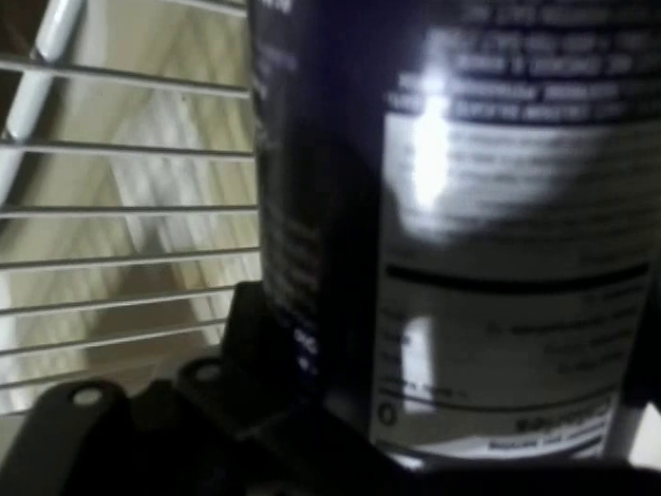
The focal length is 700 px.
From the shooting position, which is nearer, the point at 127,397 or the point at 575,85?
the point at 575,85

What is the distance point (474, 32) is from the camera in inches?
3.31

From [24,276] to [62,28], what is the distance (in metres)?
0.828

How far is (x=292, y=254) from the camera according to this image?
0.115 meters

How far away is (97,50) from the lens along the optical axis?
731 mm

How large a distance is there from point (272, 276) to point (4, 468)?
5.2cm

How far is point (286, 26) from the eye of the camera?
0.097m

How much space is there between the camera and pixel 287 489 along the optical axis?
0.097m

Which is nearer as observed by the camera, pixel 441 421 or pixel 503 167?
pixel 503 167

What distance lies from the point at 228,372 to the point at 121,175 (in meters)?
0.618

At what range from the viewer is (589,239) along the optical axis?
0.324ft

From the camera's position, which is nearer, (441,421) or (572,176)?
(572,176)

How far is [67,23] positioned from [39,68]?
1.3 cm

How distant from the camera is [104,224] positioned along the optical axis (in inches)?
29.43

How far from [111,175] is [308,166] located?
0.673 m

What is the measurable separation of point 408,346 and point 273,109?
0.138 feet

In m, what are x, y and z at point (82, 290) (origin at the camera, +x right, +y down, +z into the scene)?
(-0.292, 0.049, 0.817)

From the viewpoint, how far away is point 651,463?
331 millimetres

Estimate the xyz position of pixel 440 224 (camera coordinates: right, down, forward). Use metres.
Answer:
(0.015, -0.003, 0.098)

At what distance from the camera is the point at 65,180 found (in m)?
0.800

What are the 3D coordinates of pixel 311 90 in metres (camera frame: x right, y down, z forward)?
(-0.003, -0.022, 0.097)
